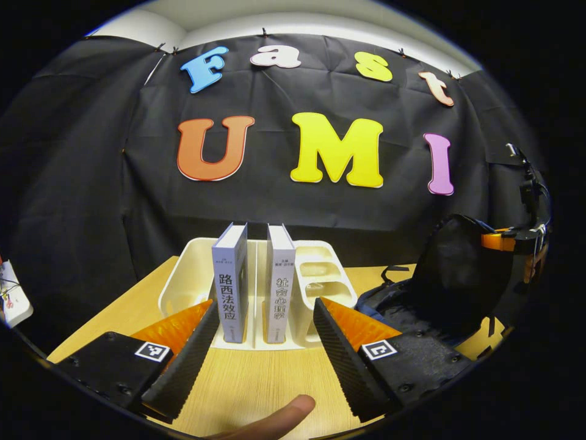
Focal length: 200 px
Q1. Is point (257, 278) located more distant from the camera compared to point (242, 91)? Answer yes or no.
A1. No

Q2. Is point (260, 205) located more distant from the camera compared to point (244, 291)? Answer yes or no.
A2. Yes

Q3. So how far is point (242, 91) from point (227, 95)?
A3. 6 centimetres

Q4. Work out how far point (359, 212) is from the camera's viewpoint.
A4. 67 centimetres

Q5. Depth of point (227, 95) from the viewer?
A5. 59 centimetres

